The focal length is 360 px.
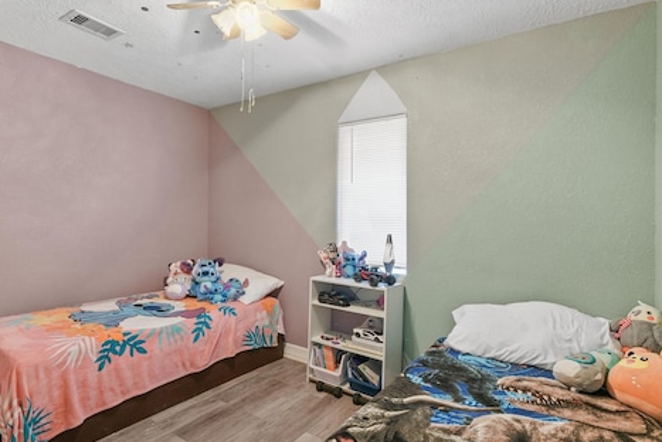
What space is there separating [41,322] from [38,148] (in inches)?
53.4

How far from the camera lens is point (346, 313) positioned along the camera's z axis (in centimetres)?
308

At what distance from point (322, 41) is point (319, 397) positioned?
2.59 metres

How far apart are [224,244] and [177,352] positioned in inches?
63.5

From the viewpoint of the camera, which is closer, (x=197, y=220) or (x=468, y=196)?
(x=468, y=196)

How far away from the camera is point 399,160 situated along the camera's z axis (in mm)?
2953

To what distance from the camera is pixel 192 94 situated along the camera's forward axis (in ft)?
11.7

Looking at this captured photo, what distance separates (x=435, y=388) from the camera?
1745 millimetres

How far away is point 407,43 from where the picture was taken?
262cm

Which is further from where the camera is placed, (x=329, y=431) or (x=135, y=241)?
(x=135, y=241)

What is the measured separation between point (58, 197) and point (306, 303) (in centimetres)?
228

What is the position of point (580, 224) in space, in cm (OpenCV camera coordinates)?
(149, 2, 232)

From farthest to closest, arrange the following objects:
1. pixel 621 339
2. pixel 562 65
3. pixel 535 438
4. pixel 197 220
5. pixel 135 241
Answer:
pixel 197 220 → pixel 135 241 → pixel 562 65 → pixel 621 339 → pixel 535 438

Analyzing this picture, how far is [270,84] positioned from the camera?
10.9 feet

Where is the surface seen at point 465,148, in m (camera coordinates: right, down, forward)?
(0.95, -0.52, 2.67)

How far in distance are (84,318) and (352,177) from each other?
2.33m

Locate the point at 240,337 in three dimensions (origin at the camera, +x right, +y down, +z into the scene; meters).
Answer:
(-0.76, 0.96, 2.93)

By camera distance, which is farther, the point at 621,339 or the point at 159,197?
the point at 159,197

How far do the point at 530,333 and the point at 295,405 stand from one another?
159 centimetres

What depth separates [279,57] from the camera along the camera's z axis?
9.14 ft

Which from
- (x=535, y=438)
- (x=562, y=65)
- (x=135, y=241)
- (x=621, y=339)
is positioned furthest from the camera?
(x=135, y=241)

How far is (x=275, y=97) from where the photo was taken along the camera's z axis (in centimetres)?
356

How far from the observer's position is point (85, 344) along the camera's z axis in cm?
203
